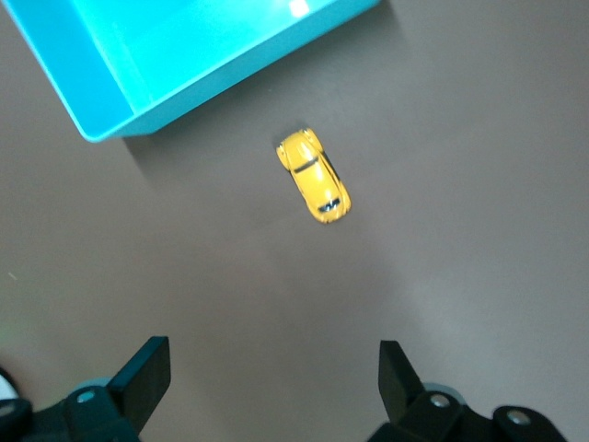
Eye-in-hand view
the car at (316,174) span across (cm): 4.4
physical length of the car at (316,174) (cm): 10.7
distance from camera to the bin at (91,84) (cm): 36.4
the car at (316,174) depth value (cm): 38.0
